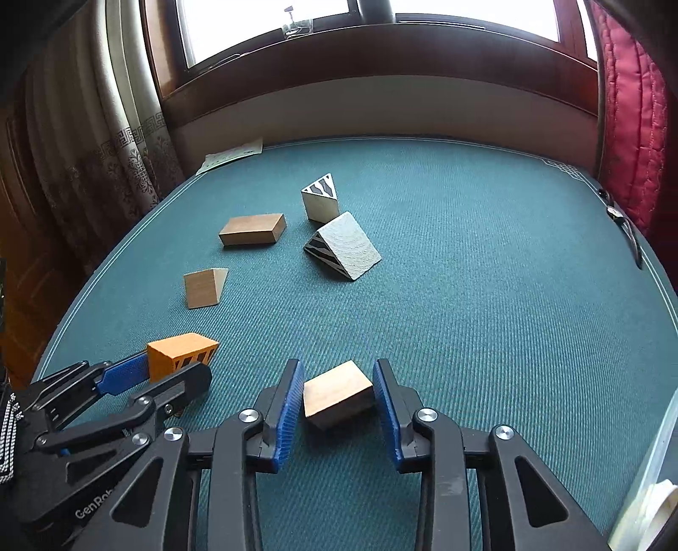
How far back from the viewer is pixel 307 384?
0.123 m

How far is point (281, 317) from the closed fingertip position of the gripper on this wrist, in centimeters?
5.8

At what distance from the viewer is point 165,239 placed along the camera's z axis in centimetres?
27.4

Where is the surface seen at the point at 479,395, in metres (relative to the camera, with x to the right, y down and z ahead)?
(0.070, 0.049, 0.111)

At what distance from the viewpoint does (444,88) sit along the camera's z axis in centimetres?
32.8

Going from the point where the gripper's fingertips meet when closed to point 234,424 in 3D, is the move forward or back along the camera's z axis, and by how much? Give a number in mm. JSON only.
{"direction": "back", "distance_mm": 56}

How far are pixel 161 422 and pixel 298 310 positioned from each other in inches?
4.20

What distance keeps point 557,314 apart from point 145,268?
1.269 feet

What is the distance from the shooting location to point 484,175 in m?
0.262

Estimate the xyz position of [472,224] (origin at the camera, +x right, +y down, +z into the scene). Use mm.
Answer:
(115, -64, 200)

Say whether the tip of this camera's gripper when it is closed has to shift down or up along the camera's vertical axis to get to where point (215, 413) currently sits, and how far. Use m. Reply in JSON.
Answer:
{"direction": "down", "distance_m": 0.029}

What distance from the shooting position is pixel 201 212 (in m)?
0.301

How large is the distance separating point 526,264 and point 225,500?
0.722ft

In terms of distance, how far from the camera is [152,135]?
47.4 cm

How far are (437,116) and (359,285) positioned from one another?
416 millimetres

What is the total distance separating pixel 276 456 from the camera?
6.7 centimetres

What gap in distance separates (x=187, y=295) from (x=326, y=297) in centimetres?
11.3

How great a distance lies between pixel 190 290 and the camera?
0.180 meters

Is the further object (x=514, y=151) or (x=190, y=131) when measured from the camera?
(x=190, y=131)

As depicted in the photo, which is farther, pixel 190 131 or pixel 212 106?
pixel 190 131

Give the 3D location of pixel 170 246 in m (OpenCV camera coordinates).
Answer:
(-0.201, -0.061, 0.258)

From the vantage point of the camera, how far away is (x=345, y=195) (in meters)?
0.259

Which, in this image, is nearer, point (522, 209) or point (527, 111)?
point (522, 209)

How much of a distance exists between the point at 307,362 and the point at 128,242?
376 millimetres

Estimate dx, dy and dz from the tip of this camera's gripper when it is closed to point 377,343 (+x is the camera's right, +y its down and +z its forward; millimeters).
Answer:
(19, -11, 13)

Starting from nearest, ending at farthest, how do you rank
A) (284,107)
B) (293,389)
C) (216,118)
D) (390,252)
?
(293,389) → (390,252) → (284,107) → (216,118)

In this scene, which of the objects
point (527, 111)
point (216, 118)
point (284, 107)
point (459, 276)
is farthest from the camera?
point (216, 118)
